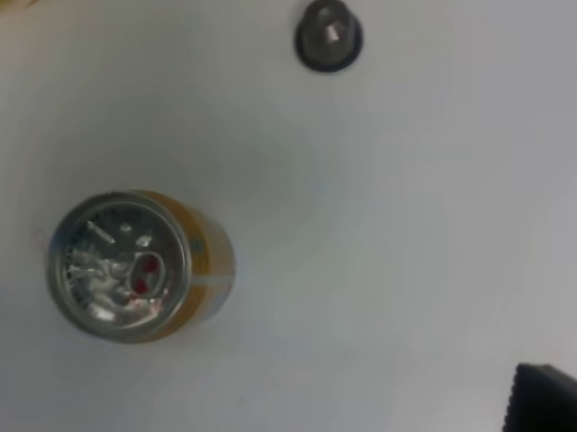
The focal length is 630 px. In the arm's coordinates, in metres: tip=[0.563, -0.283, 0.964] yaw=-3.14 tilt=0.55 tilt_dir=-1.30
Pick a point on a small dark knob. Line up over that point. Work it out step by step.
Small dark knob: pixel (329, 35)
Where the gripper would land: (303, 361)
Gap right in the image ≈ 0.016 m
Gap up in the image ≈ 0.162 m
Image right, in the arm's axes = (cos(yaw), sin(yaw)) = (cos(-3.14), sin(-3.14)) = (-1.000, -0.002)
Image up, in the arm's axes = (-sin(yaw), cos(yaw)) = (0.002, -1.000)
Move = gap right × image right + gap up × image up = 0.016 × (-1.000, -0.002) + 0.162 × (0.002, -1.000) = (-0.016, -0.162) m
New position = tip + move = (0.563, -0.283) + (-0.016, -0.162) = (0.547, -0.445) m
Length of the move = √((-0.016)² + (-0.162)²) = 0.163 m
Already lined up (within 0.02 m)? 0.163 ≥ 0.02, so no
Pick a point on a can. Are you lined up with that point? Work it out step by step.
Can: pixel (141, 265)
Where the gripper would land: (303, 361)
Gap right in the image ≈ -0.058 m
Gap up in the image ≈ 0.041 m
Image right, in the arm's axes = (cos(yaw), sin(yaw)) = (cos(-3.14), sin(-3.14)) = (-1.000, -0.002)
Image up, in the arm's axes = (-sin(yaw), cos(yaw)) = (0.002, -1.000)
Move = gap right × image right + gap up × image up = -0.058 × (-1.000, -0.002) + 0.041 × (0.002, -1.000) = (0.058, -0.041) m
New position = tip + move = (0.563, -0.283) + (0.058, -0.041) = (0.621, -0.324) m
Length of the move = √(0.058² + (-0.041)²) = 0.071 m
Lined up (within 0.02 m)? 0.071 ≥ 0.02, so no
